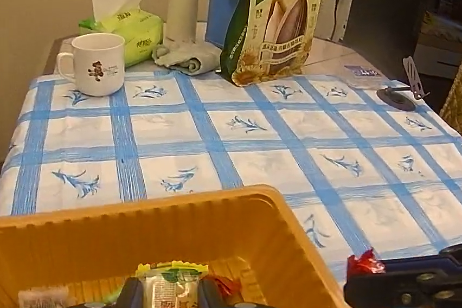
### Give me the width of the white mug at <99, 63>, please.
10.3 cm

### Estimate how far the sunflower seed bag at <283, 20> lies from the orange tray at <128, 226> in the physical scene.
49.1 cm

### checking depth order, the orange tray at <128, 226> or the white mug at <99, 63> nearer the camera?
The orange tray

